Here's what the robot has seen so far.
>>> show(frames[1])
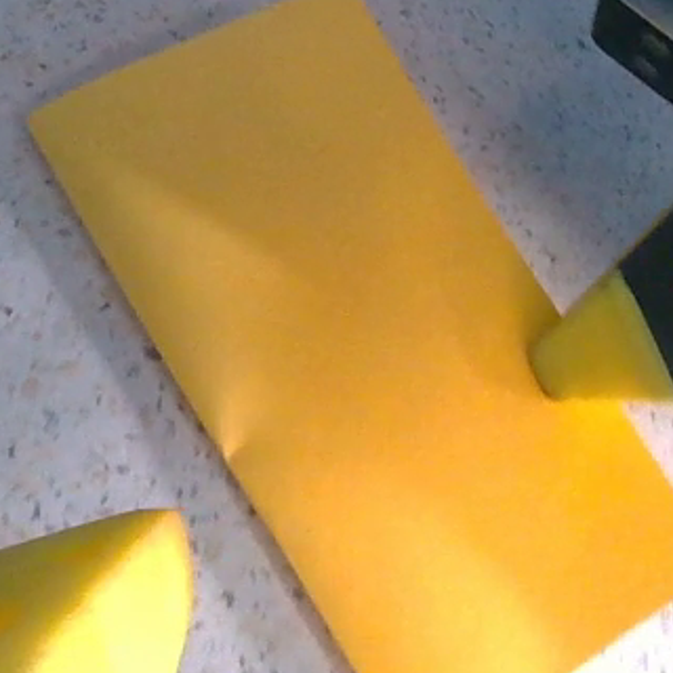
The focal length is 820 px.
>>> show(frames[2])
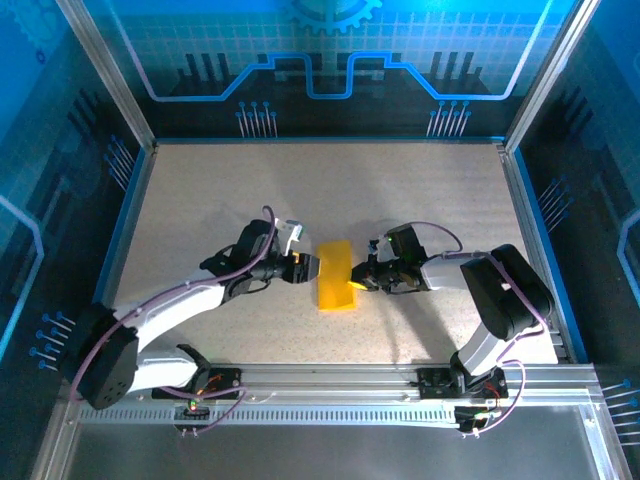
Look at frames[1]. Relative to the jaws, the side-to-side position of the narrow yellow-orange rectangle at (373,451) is 1.9 cm to the left.
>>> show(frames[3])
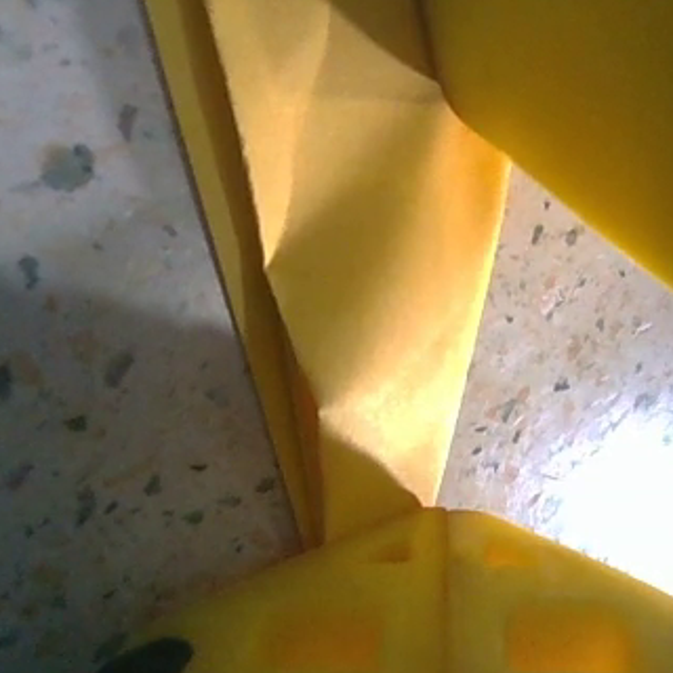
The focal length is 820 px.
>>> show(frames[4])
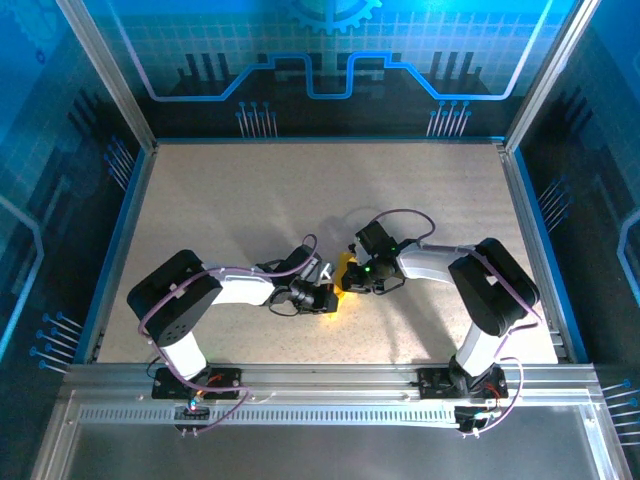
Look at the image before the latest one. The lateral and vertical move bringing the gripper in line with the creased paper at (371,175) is 0.7 cm to the left and 4.6 cm up.
